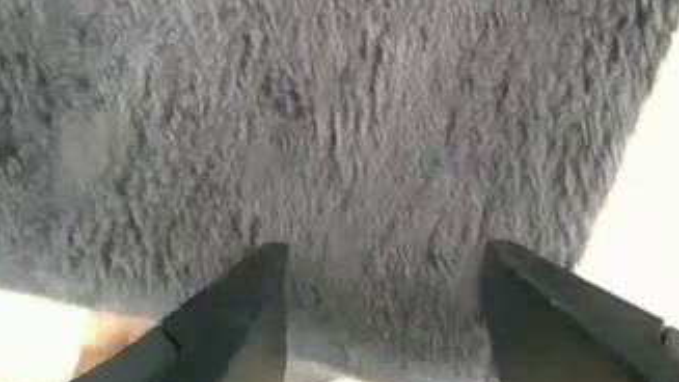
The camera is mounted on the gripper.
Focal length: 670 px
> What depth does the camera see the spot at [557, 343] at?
around 8.1 cm
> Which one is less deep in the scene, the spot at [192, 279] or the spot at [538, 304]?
the spot at [538, 304]
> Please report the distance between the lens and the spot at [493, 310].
around 10.2 cm
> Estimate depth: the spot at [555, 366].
around 8.1 cm
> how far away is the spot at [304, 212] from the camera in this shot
around 13.0 cm
